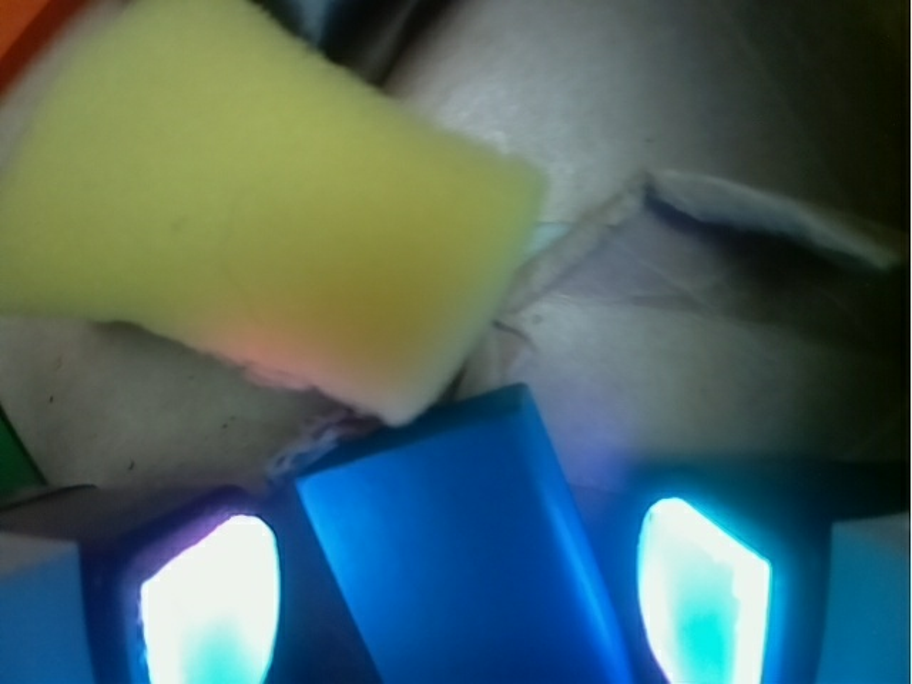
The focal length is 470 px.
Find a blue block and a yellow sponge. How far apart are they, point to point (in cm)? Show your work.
Blue block: pixel (445, 516), depth ≈ 5.2 cm
Yellow sponge: pixel (207, 188), depth ≈ 4.4 cm
Offset in the image plane ≈ 4.1 cm
Depth offset = 5.2 - 4.4 = 0.8 cm
Straight-line distance = √(offset in the image plane² + depth offset²) = √(4.1² + 0.8²) = 4.2 cm
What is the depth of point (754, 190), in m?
0.07
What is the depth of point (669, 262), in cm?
6.9
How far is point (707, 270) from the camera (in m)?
0.07
